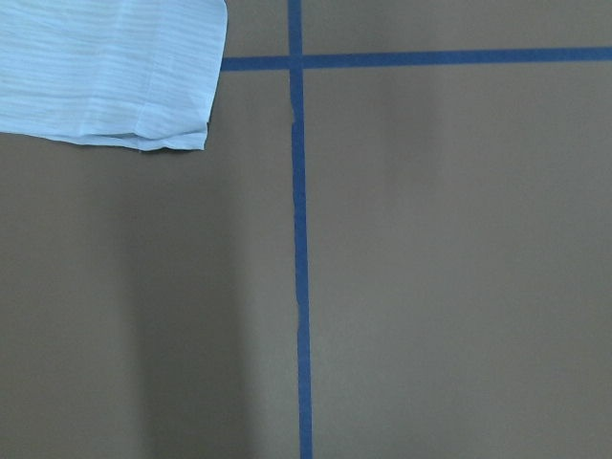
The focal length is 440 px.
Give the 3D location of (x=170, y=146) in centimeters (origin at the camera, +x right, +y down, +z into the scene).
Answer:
(-10.2, -6.1, 33.0)

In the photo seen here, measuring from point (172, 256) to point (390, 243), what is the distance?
0.554ft

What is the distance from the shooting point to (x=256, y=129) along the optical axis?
13.19 inches

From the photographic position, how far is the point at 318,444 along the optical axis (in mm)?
351

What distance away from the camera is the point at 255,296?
0.344 m

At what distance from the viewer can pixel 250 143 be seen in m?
0.336

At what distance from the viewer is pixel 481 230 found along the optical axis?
341 mm

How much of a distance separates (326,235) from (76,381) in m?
0.228

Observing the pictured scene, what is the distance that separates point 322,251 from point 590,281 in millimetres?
209

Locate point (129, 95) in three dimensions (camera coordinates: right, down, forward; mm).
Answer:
(-133, -100, 331)

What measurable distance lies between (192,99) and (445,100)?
18.9 centimetres

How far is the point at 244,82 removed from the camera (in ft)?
1.091

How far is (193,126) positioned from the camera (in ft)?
1.083

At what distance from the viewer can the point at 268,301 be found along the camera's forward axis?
345 millimetres

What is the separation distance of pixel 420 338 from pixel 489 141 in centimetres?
16.1

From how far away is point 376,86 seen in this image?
0.332 m

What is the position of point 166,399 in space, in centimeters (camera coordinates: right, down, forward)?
(-11.1, 13.5, 35.0)

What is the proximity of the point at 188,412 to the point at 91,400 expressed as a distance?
78 millimetres
